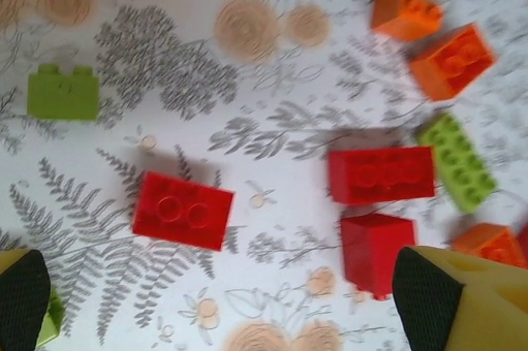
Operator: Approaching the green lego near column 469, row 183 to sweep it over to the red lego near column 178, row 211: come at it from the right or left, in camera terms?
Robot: right
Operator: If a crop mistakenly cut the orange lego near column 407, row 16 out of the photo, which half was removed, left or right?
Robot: right
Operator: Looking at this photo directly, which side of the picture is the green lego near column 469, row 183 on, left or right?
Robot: right
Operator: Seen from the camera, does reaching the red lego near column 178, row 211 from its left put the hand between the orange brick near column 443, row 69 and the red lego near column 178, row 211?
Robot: no
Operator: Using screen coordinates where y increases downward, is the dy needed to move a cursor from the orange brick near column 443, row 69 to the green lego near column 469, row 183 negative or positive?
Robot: positive
